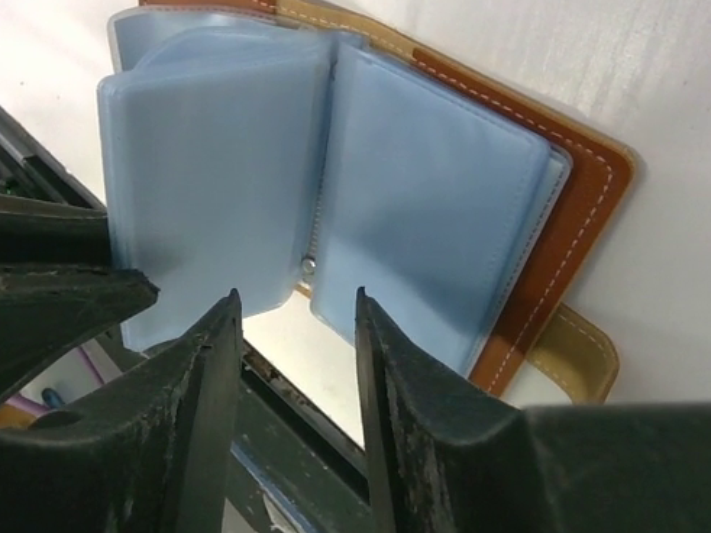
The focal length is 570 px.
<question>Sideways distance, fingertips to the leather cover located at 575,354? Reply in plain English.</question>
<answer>Laterally, the leather cover located at 575,354 lies away from the gripper tips by 67 mm to the right.</answer>
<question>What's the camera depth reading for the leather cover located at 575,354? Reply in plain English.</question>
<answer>In this image, the depth of the leather cover located at 575,354 is roughly 136 mm.</answer>
